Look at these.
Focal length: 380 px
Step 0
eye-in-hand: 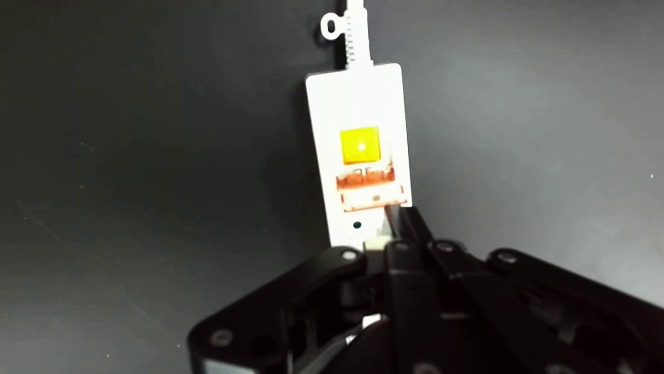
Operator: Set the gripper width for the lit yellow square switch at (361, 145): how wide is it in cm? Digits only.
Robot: 2.1
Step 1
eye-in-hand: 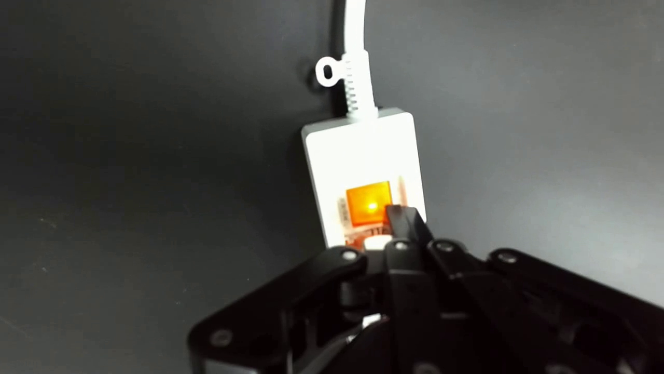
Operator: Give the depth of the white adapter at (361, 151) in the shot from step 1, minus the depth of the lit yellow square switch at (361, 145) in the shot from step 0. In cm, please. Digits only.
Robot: -3.8
